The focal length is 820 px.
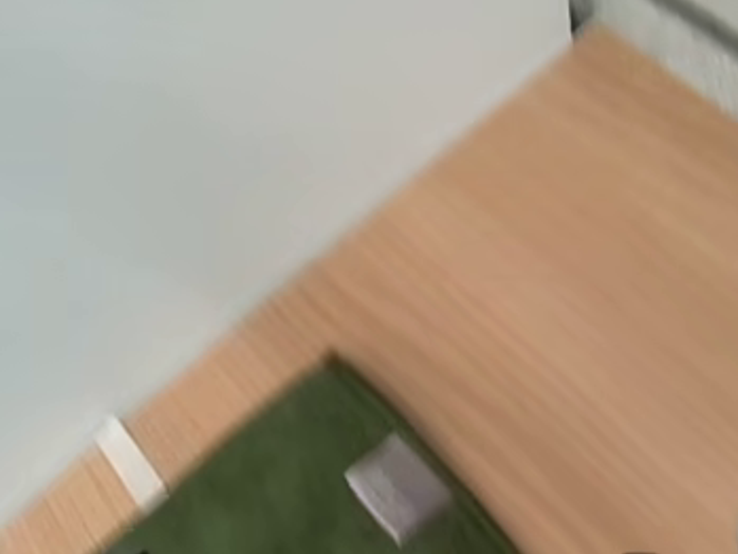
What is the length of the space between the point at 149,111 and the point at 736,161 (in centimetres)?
23.0

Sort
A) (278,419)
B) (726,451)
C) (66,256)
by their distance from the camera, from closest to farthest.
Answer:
(726,451), (66,256), (278,419)

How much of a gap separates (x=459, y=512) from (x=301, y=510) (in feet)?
0.205

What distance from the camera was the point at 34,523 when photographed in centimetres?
34.8

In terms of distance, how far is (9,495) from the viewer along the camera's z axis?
0.350 metres

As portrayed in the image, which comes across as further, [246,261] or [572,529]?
[246,261]

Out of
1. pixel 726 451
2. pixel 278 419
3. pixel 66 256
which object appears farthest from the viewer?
pixel 278 419

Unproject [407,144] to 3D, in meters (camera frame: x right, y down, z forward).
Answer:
(0.018, -0.058, 0.373)

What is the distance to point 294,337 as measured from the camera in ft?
1.170

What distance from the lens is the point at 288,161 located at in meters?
0.342

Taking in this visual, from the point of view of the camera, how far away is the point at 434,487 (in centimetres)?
30.2

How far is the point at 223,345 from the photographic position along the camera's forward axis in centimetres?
36.8

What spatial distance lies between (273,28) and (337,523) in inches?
7.11

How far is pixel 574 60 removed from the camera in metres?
0.386

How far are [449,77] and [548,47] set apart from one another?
63mm

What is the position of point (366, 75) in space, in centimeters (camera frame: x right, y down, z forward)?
(0.0, -8.0, 34.0)

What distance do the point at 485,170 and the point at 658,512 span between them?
171 millimetres

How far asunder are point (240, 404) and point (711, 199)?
0.214 meters

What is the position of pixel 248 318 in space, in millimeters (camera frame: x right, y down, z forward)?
(-52, 19, 371)

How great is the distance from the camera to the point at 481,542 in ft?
0.937

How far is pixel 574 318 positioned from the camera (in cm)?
32.1

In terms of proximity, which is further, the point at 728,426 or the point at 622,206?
the point at 622,206

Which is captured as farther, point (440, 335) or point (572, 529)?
point (440, 335)
